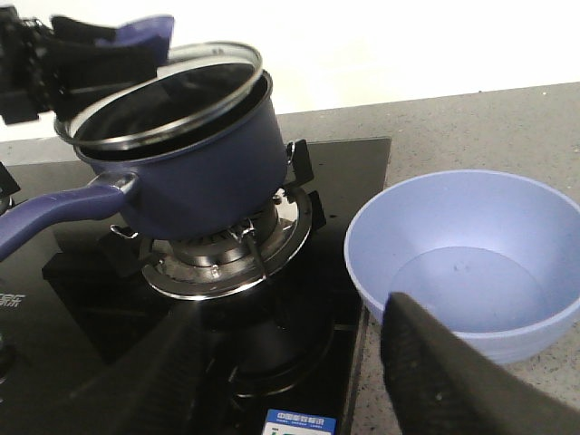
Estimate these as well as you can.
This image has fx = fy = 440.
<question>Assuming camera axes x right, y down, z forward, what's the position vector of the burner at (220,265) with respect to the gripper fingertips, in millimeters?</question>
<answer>(-67, 20, 285)</answer>
